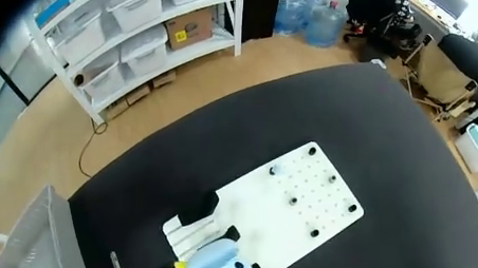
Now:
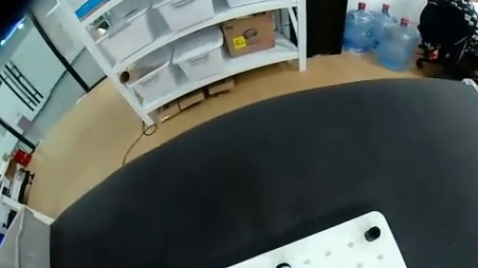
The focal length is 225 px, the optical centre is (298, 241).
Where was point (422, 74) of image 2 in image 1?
[348, 48]
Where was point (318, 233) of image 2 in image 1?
[286, 154]
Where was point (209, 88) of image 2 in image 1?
[154, 81]
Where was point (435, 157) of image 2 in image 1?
[344, 113]
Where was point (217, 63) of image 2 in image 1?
[161, 58]
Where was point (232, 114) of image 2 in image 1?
[223, 100]
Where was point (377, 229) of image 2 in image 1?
[314, 148]
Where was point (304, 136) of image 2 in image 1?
[269, 110]
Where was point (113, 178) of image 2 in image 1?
[139, 146]
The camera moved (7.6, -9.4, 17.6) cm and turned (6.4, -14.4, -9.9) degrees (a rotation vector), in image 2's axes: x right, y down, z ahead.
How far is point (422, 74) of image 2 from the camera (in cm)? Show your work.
Match in image 1: (348, 48)
Lens distortion: too large to triangulate
Depth ≈ 123.1 cm
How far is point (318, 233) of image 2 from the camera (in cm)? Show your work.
Match in image 1: (286, 154)
Lens distortion: too large to triangulate
Depth ≈ 18.8 cm
